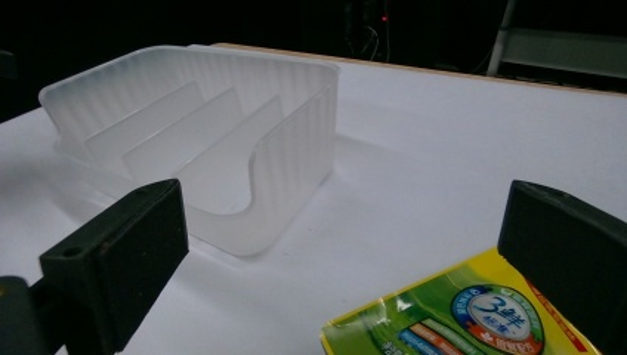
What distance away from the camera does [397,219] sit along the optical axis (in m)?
0.243

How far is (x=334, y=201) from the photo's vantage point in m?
0.263

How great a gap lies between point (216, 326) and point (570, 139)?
34.0 centimetres

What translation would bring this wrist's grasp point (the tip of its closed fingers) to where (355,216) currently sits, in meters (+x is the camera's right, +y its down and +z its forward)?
(0.024, 0.024, 0.136)

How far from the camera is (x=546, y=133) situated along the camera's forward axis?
12.14 inches

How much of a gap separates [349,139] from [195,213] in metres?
0.181

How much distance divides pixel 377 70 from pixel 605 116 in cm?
26.4

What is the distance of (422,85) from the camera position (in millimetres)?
415

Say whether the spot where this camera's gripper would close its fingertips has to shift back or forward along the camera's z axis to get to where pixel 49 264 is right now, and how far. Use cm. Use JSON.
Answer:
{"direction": "back", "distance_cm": 5.8}

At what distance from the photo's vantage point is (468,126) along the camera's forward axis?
33.1cm

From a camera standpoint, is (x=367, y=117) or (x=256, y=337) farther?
(x=367, y=117)

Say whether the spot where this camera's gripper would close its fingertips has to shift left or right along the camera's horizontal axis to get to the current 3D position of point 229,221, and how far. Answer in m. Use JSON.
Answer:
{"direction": "left", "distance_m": 0.059}

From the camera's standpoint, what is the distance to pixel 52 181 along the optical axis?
321 mm

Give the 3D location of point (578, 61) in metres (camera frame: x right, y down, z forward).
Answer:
(1.081, -0.471, 1.297)

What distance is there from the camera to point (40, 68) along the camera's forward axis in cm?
95.8

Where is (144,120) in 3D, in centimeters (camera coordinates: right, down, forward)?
(-15.0, -5.0, 28.5)

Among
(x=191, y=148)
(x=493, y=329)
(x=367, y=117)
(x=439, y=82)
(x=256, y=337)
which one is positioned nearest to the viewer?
(x=493, y=329)

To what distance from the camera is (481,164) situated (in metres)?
0.281

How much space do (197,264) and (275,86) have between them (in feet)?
0.551

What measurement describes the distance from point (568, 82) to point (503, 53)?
29.8cm

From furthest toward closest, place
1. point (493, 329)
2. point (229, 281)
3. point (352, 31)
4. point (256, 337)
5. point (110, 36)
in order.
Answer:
point (352, 31) > point (110, 36) > point (229, 281) > point (256, 337) > point (493, 329)

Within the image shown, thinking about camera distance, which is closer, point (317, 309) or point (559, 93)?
point (317, 309)

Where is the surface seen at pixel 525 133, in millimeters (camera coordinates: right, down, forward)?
(208, -42, 311)

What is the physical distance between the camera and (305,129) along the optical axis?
0.225 m

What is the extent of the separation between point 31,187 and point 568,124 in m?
0.537

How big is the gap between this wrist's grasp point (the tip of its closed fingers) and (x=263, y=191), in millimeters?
94

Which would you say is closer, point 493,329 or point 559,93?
point 493,329
